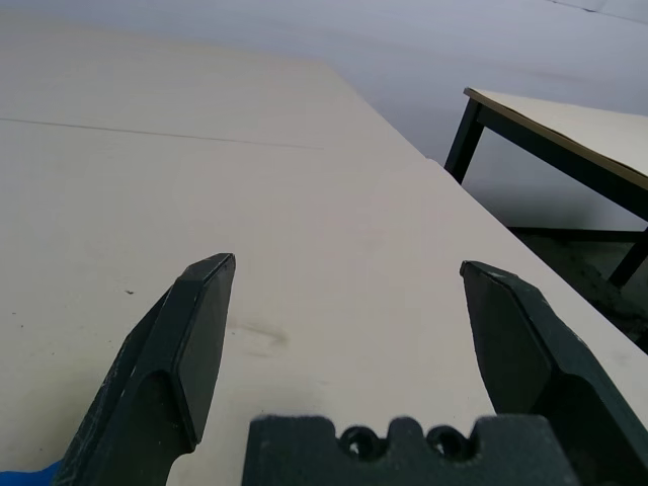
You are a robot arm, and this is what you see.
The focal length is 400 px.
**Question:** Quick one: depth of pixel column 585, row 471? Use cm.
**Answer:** Maybe 7.1 centimeters.

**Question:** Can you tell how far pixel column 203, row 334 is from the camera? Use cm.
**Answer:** 9.1 centimeters or so.

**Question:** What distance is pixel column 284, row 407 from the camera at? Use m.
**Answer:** It's roughly 0.159 meters from the lens.

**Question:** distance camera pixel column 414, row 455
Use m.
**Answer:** Close to 0.055 meters.

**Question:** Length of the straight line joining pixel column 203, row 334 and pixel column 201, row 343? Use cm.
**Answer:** 0.2 centimeters

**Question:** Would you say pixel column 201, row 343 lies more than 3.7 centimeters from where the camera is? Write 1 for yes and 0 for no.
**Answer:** 1

